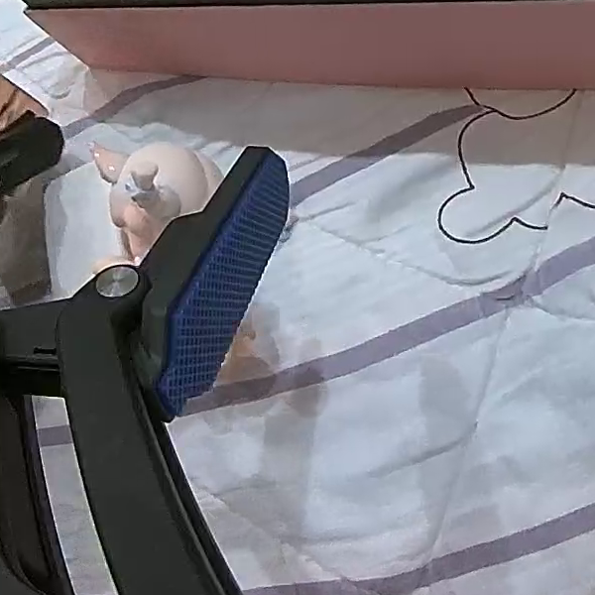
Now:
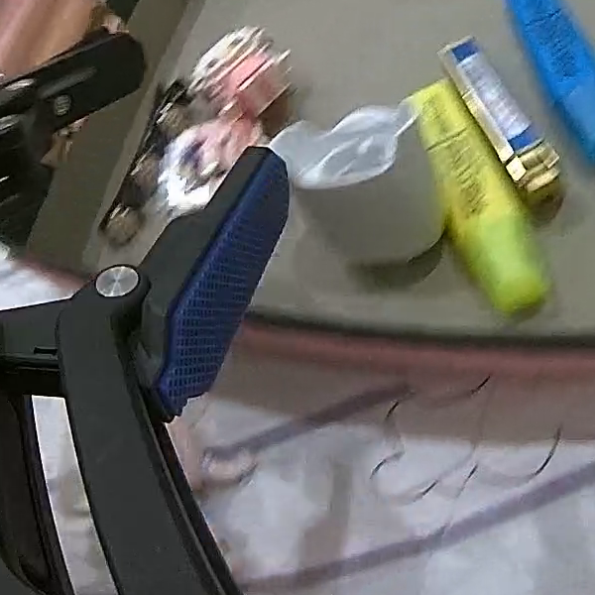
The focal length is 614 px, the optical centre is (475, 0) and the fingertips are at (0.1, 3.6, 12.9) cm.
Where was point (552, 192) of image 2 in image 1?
out of view
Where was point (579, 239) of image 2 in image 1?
out of view
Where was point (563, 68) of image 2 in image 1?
out of view
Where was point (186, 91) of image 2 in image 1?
out of view
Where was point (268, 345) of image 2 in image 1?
[322, 68]
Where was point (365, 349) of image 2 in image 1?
[441, 27]
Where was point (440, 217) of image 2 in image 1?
out of view
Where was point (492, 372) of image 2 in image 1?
[577, 85]
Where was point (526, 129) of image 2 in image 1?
out of view
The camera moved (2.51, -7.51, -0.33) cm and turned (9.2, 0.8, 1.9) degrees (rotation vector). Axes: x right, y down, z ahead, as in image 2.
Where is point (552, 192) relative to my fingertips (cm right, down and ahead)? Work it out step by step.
In image 1: out of view, so can't triangulate
Depth ≈ 21.8 cm
Right of the camera ≈ 2.9 cm
Down from the camera ≈ 7.1 cm
From the fingertips = (right, down, depth) − fingertips = (2.9, 7.1, 21.8) − (0.1, 3.6, 12.9) = (2.8, 3.5, 8.9) cm
Between the fingers? no
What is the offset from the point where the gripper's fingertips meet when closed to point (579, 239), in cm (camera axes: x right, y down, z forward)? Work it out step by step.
In image 1: out of view, so can't triangulate
Depth ≈ 21.2 cm
Right of the camera ≈ 3.9 cm
Down from the camera ≈ 8.8 cm
From the fingertips = (right, down, depth) − fingertips = (3.9, 8.8, 21.2) − (0.1, 3.6, 12.9) = (3.8, 5.2, 8.3) cm
Between the fingers? no
